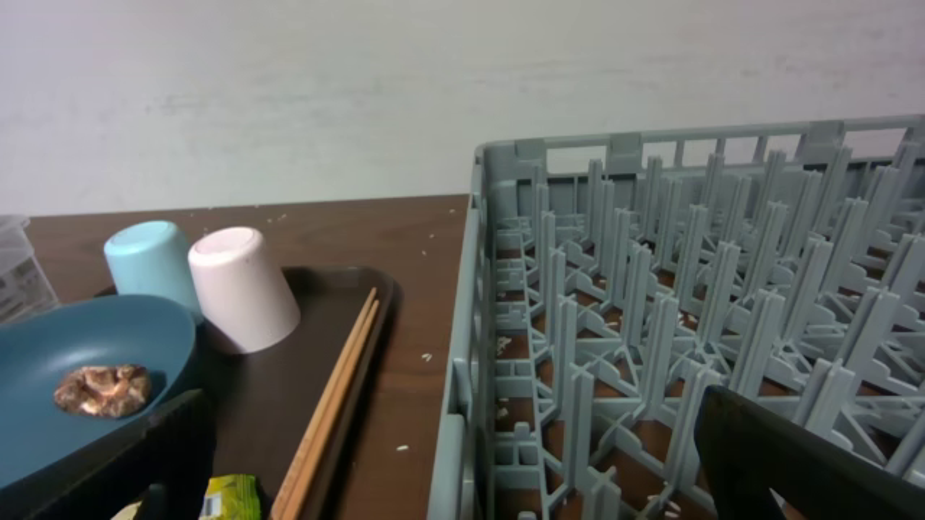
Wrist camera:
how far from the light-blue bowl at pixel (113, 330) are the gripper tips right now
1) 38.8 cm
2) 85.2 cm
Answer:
1
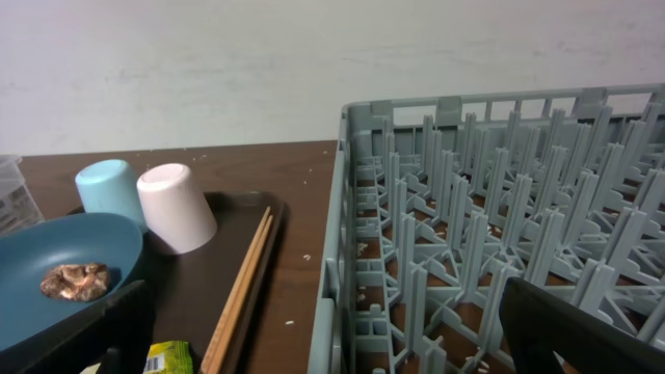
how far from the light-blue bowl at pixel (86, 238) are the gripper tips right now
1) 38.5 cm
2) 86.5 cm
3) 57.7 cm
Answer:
1
